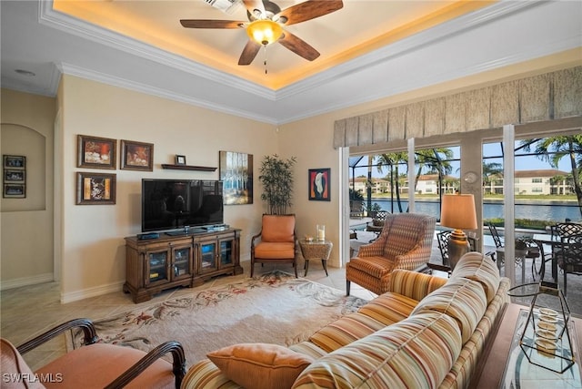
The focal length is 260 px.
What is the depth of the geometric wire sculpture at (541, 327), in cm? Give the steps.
Edges: (537, 282), (555, 373)
Physical span: about 39.8 cm
Span in pixels = sqrt((555 - 537)^2 + (373 - 282)^2) = 93 px
Depth = focal length * physical span / span in pixels = 260 * 39.8 / 93 = 111.3 cm
